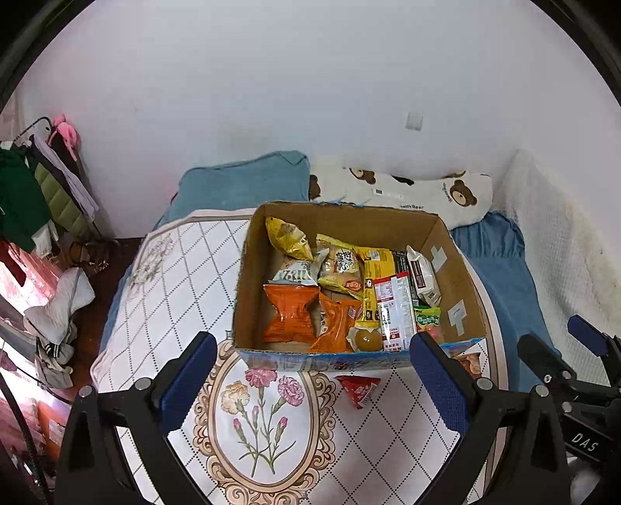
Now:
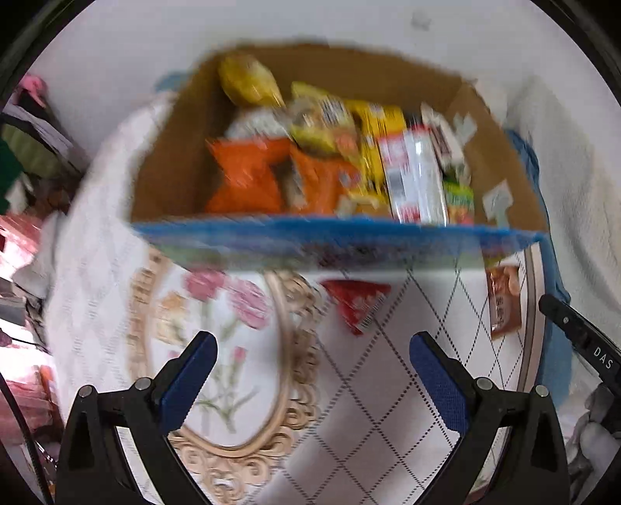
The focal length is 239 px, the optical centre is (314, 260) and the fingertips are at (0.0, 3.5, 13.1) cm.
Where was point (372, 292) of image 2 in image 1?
[368, 383]
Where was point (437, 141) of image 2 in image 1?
[416, 274]
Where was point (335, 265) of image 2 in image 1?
[345, 368]
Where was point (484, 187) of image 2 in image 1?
[448, 304]
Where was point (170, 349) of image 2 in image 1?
[231, 417]
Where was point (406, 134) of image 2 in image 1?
[393, 280]
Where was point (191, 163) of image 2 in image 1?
[253, 298]
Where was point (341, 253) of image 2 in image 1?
[349, 363]
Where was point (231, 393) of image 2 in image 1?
[275, 446]
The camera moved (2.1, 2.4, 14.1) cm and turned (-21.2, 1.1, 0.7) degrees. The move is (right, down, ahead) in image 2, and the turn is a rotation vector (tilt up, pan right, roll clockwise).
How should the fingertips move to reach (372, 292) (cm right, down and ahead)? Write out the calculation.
Match in image 1: (368, 383)
Lens distortion: too large to triangulate
Depth by eye ≈ 22.3 cm
Right of the camera ≈ 5.6 cm
Down from the camera ≈ 3.1 cm
Offset = (right, down, depth) − fingertips = (5.6, 3.1, 22.3) − (0.0, 3.5, 13.1) = (5.6, -0.4, 9.2) cm
Is that point where the fingertips would close? no
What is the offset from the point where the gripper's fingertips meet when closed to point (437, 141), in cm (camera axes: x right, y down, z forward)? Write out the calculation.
Match in image 1: (416, 274)
Lens distortion: too large to triangulate
Depth by eye ≈ 22.6 cm
Right of the camera ≈ 14.3 cm
Down from the camera ≈ -13.9 cm
Offset = (right, down, depth) − fingertips = (14.3, -13.9, 22.6) − (0.0, 3.5, 13.1) = (14.3, -17.4, 9.5) cm
Is that point where the fingertips would close? no
